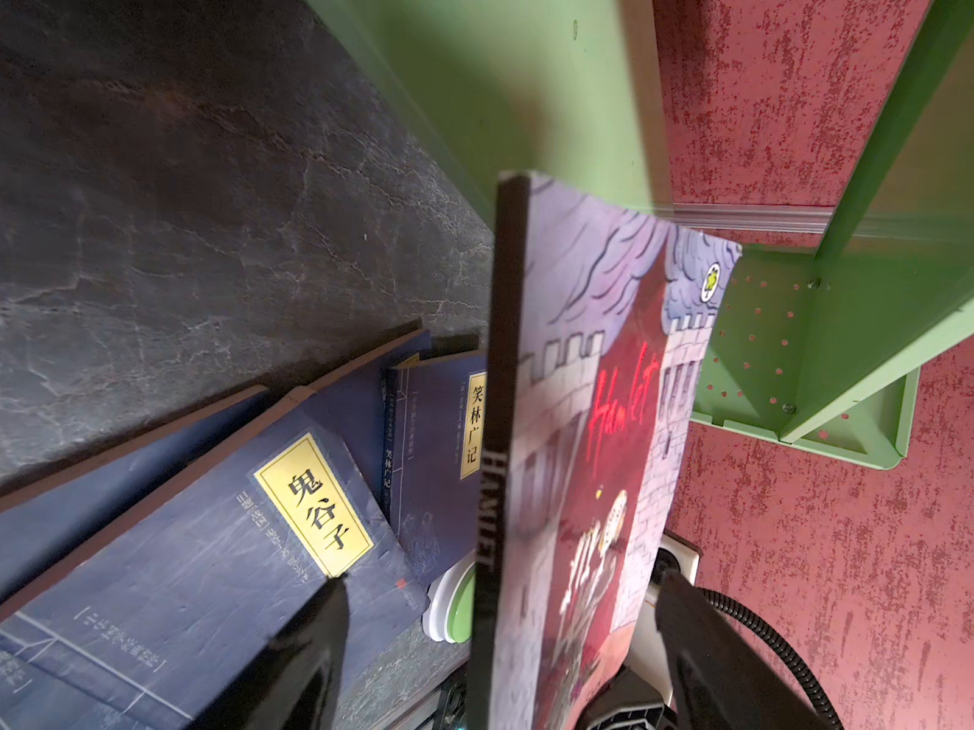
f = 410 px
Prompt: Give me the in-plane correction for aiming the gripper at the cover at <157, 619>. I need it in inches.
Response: Left by 5.9 in and down by 3.3 in.

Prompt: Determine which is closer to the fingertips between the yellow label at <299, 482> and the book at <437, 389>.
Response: The yellow label.

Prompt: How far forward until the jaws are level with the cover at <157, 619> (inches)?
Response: 1.9 in.

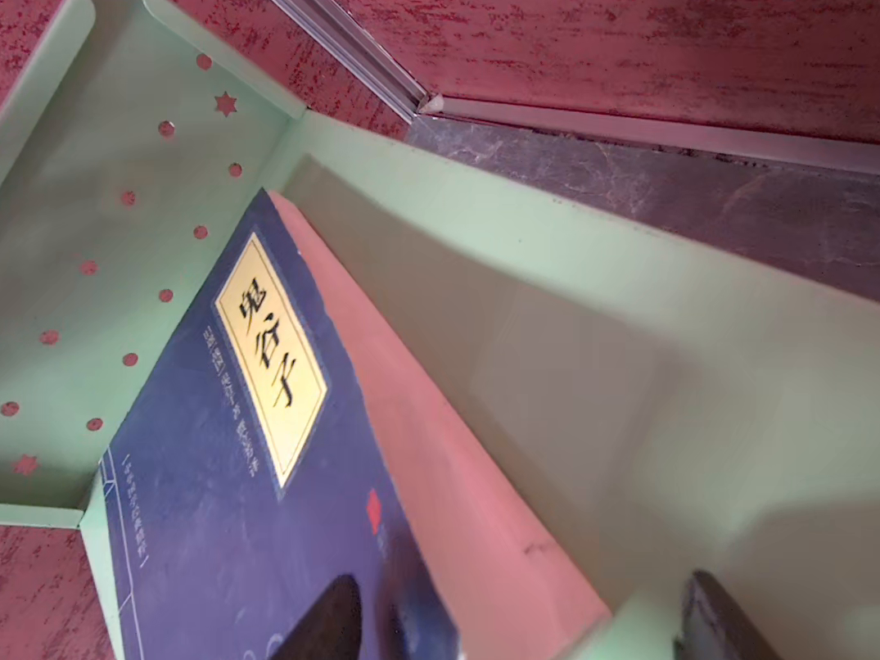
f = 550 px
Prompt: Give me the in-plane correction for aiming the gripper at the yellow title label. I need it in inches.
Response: Left by 3.0 in and up by 0.0 in.

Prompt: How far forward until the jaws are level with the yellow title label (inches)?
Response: 3.3 in.

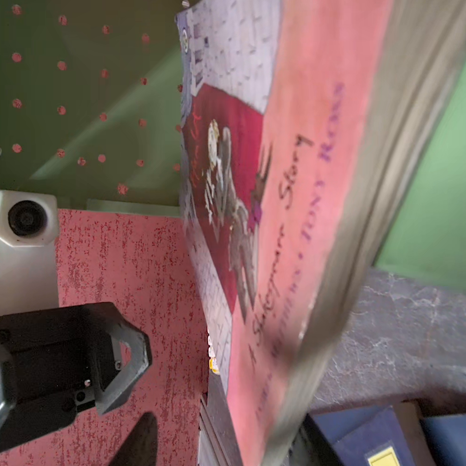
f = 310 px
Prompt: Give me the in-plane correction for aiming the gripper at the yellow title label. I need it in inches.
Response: Right by 3.6 in and down by 3.6 in.

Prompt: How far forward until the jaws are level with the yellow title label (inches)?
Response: 1.8 in.

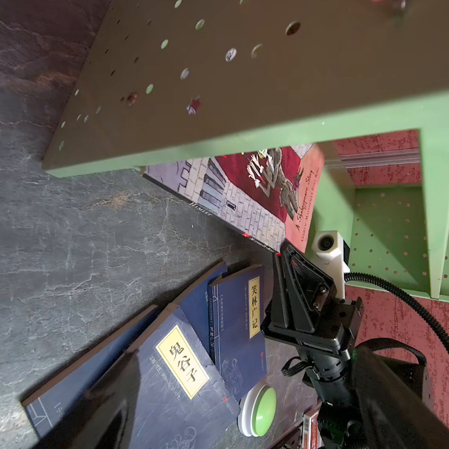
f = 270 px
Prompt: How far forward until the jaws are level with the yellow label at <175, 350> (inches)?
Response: 5.6 in.

